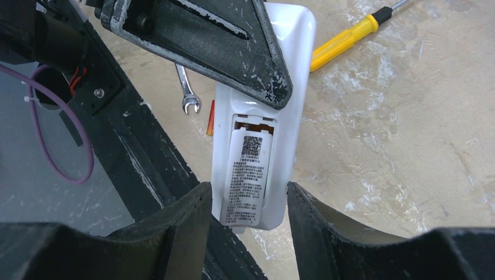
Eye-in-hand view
### Could you tell me how far to the left or right the screwdriver is from the fingers? I need it in meters. Number only. Positive means right.
0.118

### how far do I still have to push forward to be even with the screwdriver
I need it in meters. Number only.
0.176

